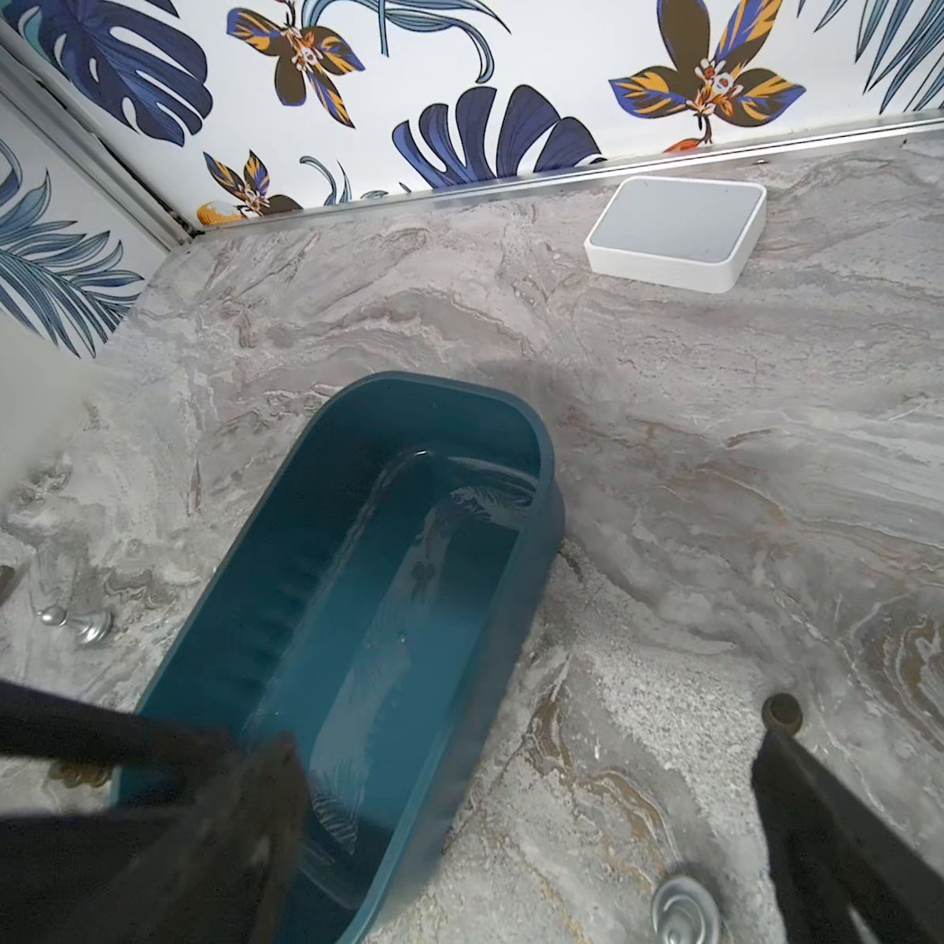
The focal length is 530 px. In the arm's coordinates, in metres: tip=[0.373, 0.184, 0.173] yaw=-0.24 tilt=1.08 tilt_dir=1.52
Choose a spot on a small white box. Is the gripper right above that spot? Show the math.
Small white box: at (673, 234)
Where the gripper would land: (657, 805)
Offset right in the picture ≈ 0.050 m
Offset up in the picture ≈ 0.300 m
Picture right, in the arm's axes = (cos(yaw), sin(yaw)) = (cos(-0.24), sin(-0.24)) = (0.971, -0.238)
Picture up, in the arm's axes = (-sin(yaw), cos(yaw)) = (0.238, 0.971)
Move = offset right * picture right + offset up * picture up = 0.050 * (0.971, -0.238) + 0.300 * (0.238, 0.971) = (0.120, 0.279) m
Target = tip + move = (0.373, 0.184) + (0.120, 0.279) = (0.493, 0.463) m
Length of the move = sqrt(0.120^2 + 0.279^2) = 0.304 m
Lined up (within 0.02 m)? 0.304 >= 0.02, so no
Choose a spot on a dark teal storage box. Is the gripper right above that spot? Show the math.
Dark teal storage box: at (353, 634)
Where the gripper would land: (657, 805)
Offset right in the picture ≈ -0.167 m
Offset up in the picture ≈ 0.081 m
Picture right, in the arm's axes = (cos(yaw), sin(yaw)) = (cos(-0.24), sin(-0.24)) = (0.971, -0.238)
Picture up, in the arm's axes = (-sin(yaw), cos(yaw)) = (0.238, 0.971)
Move = offset right * picture right + offset up * picture up = -0.167 * (0.971, -0.238) + 0.081 * (0.238, 0.971) = (-0.143, 0.118) m
Target = tip + move = (0.373, 0.184) + (-0.143, 0.118) = (0.230, 0.302) m
Length of the move = sqrt((-0.143)^2 + 0.118^2) = 0.185 m
Lined up (within 0.02 m)? 0.185 >= 0.02, so no
